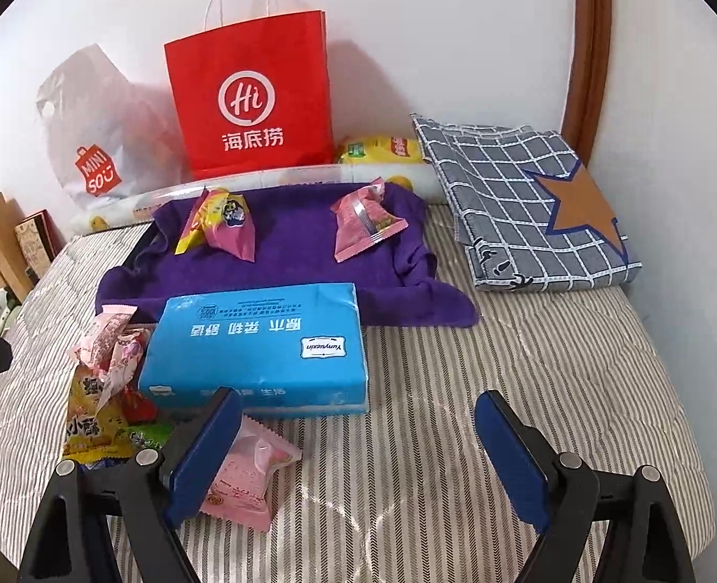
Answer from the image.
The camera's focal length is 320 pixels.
[request] Relative to the camera, is point (261, 246) nearer than point (502, 111)?
(A) Yes
(B) No
[reply] A
[request] Of point (483, 50) and point (240, 323), which is a longer way from the camera?
(A) point (483, 50)
(B) point (240, 323)
[reply] A
[request] Checking: how far is point (519, 525) from my camera right now?
(A) 0.300 m
(B) 0.152 m
(C) 0.077 m
[reply] B
[request] Find which of point (161, 413) and point (131, 92) lies farther from the camera.
(A) point (131, 92)
(B) point (161, 413)
[reply] A
